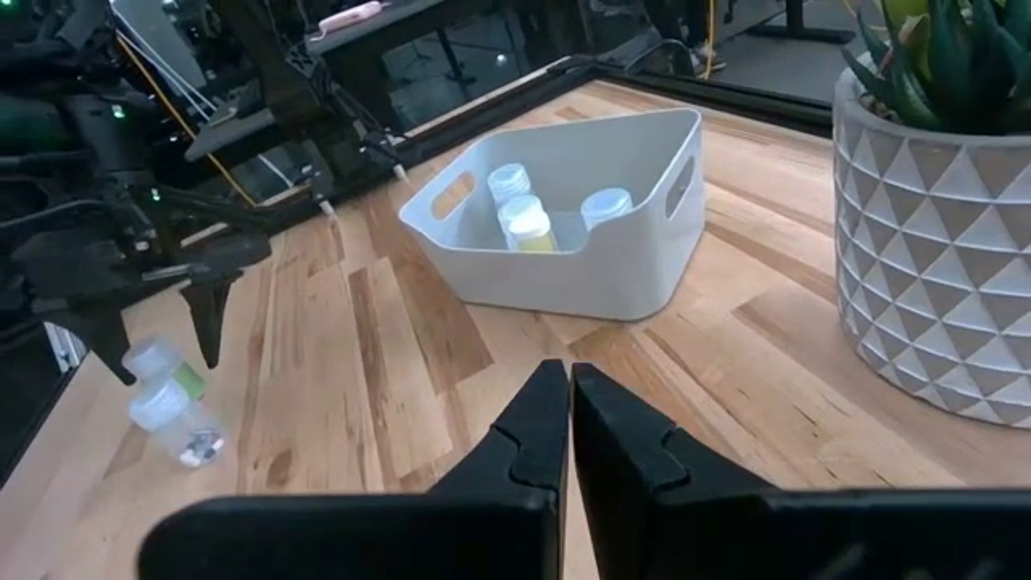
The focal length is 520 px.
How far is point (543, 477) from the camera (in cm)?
6.0
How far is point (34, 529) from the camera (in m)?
0.370
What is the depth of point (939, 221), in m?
0.173
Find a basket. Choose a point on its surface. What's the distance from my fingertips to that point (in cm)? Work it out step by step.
Where the fingertips would meet: at (575, 380), depth ≈ 10.9 cm
Basket: at (621, 265), depth ≈ 30.1 cm
Forward = object depth − fingertip depth = 30.1 − 10.9 = 19.2 cm
Right of the fingertips ≈ 4.5 cm
Down from the fingertips ≈ -3.4 cm
Straight-line distance = √(forward² + right² + down²) = √(19.2² + 4.5² + (-3.4)²) = 20.0 cm
